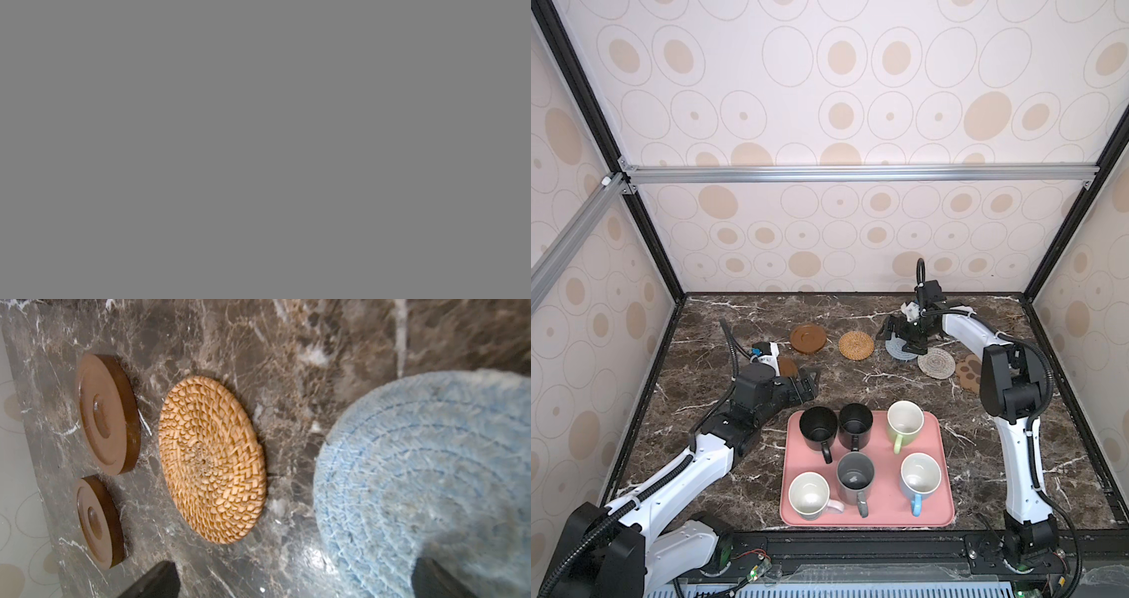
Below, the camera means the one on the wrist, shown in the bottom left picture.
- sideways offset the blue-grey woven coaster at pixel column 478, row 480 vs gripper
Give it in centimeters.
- Roughly 6.0cm right for the blue-grey woven coaster at pixel column 478, row 480.
